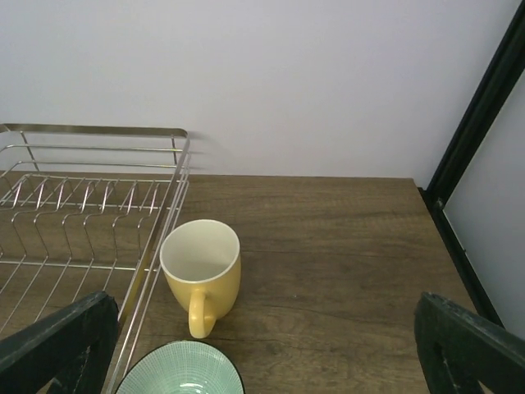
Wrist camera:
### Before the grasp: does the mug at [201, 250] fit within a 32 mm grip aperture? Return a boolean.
false

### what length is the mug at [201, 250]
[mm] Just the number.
108

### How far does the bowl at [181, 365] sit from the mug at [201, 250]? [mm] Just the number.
120

